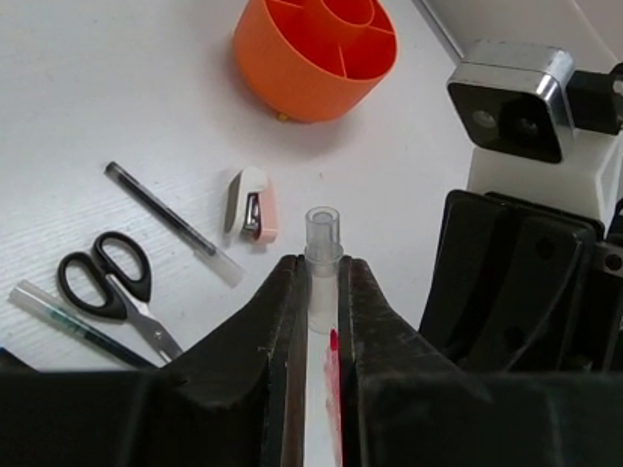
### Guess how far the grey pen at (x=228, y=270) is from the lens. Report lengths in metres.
0.493

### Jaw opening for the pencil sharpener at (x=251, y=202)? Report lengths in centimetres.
4.0

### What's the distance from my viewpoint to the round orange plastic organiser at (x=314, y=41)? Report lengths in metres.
0.544

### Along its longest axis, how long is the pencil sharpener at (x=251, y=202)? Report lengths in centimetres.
6.3

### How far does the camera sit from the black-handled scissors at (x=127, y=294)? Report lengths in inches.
17.2

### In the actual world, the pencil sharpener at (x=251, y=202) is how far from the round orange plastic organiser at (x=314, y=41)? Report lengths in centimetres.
16.2

